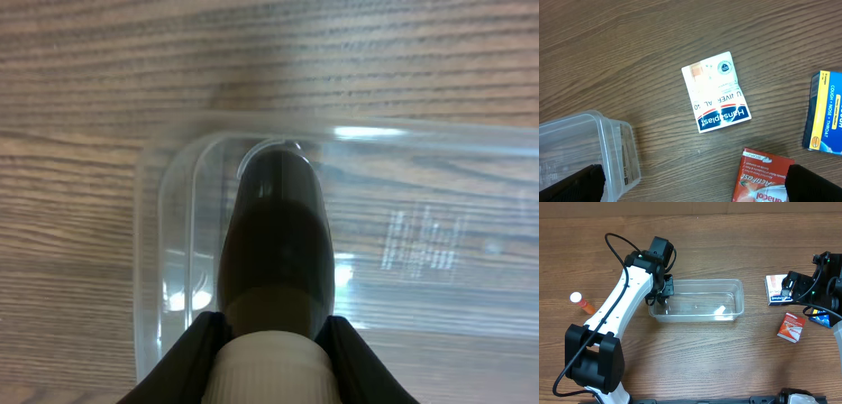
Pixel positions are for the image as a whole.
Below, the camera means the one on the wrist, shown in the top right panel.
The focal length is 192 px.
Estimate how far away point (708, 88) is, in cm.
28.8
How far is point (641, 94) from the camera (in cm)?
35.0
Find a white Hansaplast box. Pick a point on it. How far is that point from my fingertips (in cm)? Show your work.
Where the fingertips would meet: pixel (692, 175), depth ~ 9.5 cm
White Hansaplast box: pixel (716, 94), depth ~ 28.5 cm
Ahead = object depth - fingertip depth = 28.5 - 9.5 = 19.0 cm
Right of the fingertips ~ 3.6 cm
Down from the fingertips ~ -5.1 cm
Distance = sqrt(ahead**2 + right**2 + down**2) = sqrt(19.0**2 + 3.6**2 + (-5.1)**2) = 20.0 cm
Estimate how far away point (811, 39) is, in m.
0.30
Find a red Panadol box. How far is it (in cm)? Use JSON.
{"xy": [765, 182], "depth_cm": 26.1}
